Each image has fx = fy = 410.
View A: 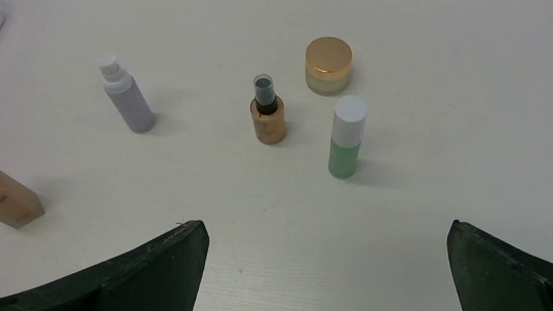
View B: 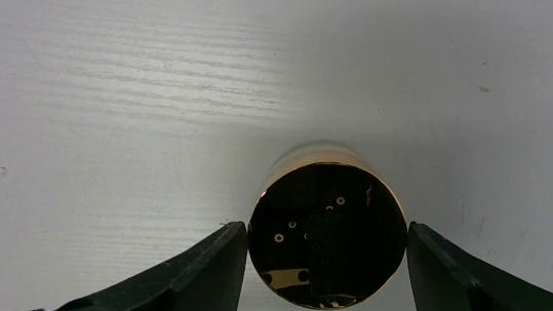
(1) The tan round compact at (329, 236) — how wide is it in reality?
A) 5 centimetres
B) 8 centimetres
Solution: A)
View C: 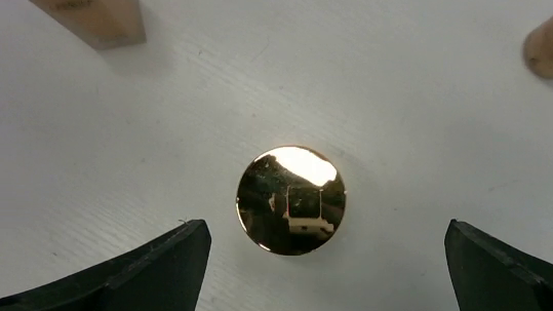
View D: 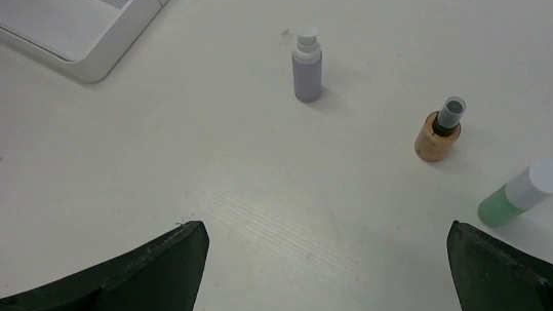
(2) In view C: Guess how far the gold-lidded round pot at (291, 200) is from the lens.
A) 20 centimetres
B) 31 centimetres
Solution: A)
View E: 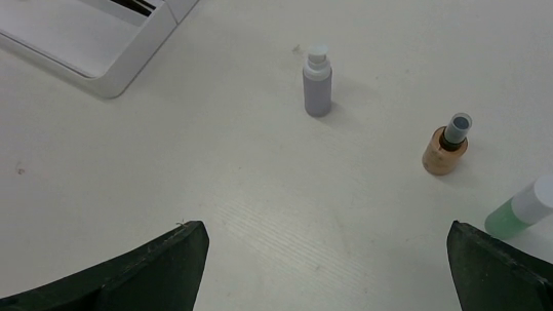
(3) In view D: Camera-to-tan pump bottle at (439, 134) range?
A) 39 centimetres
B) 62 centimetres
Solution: A)
